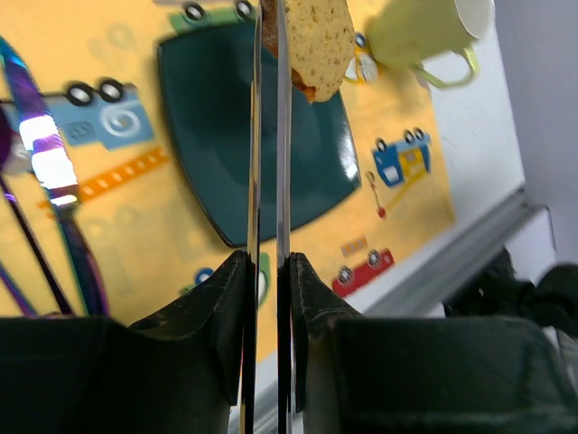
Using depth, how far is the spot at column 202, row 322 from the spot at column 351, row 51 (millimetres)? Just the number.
252
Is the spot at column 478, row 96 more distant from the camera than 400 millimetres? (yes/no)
yes
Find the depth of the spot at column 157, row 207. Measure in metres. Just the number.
0.277
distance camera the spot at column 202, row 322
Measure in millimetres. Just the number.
75
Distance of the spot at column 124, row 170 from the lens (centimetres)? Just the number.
26.3
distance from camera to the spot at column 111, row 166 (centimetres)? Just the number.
25.8
